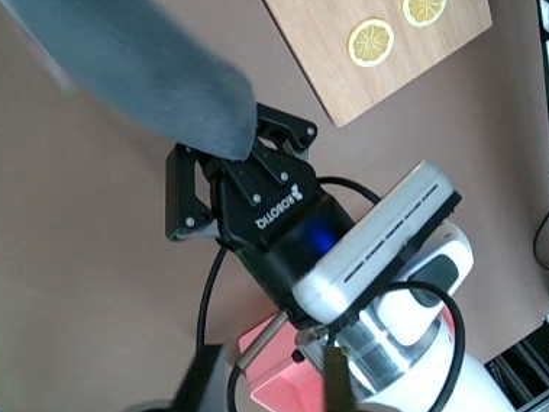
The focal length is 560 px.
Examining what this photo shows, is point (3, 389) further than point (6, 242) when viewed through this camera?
Yes

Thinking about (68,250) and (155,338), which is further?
(155,338)

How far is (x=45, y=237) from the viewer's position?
0.679 meters

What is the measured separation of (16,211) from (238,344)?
43.1 centimetres

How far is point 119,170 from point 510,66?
0.541 m

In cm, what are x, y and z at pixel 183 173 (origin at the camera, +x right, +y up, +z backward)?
(-5.7, 2.1, -35.8)

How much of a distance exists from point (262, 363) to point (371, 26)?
52.5 cm

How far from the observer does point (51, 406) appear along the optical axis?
0.878 meters

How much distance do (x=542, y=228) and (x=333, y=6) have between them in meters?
0.694

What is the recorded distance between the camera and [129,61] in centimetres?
28.4

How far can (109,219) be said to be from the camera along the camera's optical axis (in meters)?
0.695

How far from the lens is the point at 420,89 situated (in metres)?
0.727

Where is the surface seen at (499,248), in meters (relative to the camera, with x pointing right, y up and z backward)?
(0.424, -0.080, -1.041)

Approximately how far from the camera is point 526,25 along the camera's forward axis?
719mm

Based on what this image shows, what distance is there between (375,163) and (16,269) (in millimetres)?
479

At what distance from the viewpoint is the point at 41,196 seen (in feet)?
2.108

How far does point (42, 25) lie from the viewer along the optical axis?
0.897 feet

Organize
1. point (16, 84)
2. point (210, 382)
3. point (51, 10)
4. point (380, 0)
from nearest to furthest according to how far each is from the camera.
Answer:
point (210, 382), point (51, 10), point (16, 84), point (380, 0)

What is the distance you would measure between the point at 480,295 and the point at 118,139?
2.643 feet

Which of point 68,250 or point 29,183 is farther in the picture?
point 68,250

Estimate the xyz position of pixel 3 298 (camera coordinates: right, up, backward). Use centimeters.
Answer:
(-33.1, -11.2, -71.7)

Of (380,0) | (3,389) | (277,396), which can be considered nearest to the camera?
(380,0)

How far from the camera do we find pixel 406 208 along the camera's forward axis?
31.7 cm
